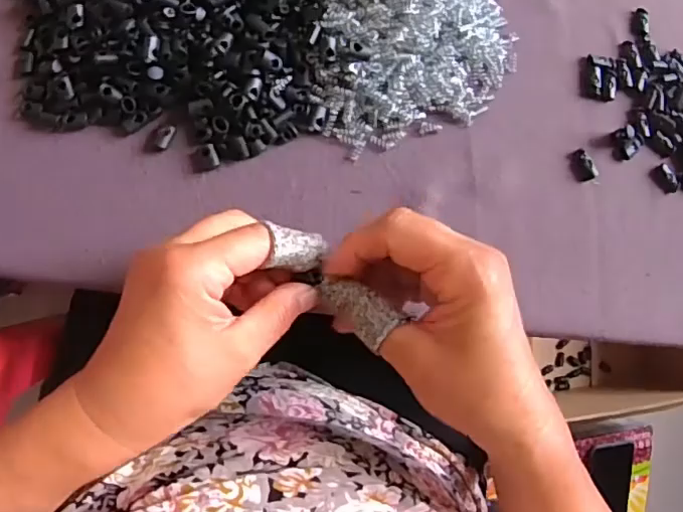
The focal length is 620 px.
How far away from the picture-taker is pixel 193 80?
341mm

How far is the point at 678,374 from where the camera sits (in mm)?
966

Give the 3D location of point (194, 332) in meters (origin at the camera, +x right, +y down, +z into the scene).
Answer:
(-0.062, 0.032, 0.253)

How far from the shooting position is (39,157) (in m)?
0.333

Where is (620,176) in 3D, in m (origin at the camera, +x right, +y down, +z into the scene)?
(0.195, -0.053, 0.391)

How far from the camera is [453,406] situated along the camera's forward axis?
27.7 cm

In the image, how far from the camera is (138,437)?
9.79 inches

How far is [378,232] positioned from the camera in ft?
0.919

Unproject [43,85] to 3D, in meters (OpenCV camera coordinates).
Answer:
(-0.177, -0.107, 0.335)

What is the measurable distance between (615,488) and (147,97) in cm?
83.2

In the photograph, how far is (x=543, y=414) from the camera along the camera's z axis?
0.285 metres

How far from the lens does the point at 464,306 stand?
263mm

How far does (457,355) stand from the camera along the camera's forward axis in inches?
10.50
